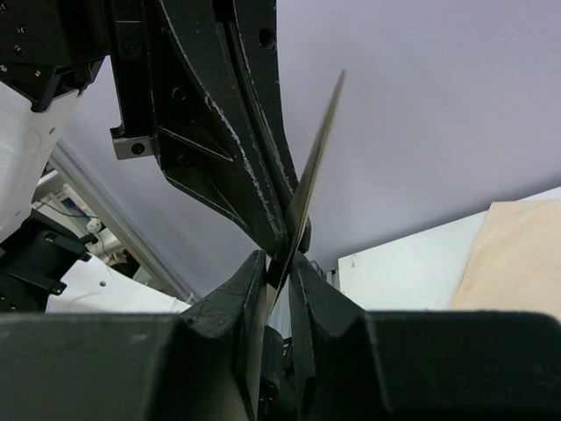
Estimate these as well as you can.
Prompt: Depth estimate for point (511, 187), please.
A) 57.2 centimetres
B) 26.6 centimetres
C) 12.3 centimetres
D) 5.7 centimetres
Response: A)

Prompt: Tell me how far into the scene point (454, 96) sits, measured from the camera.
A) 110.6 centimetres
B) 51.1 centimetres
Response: B)

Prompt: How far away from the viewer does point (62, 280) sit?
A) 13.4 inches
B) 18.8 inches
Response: A)

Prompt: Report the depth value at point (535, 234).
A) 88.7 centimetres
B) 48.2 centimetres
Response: B)

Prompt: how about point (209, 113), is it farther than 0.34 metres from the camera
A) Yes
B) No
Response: B)

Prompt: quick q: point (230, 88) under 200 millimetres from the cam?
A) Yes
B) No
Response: A)

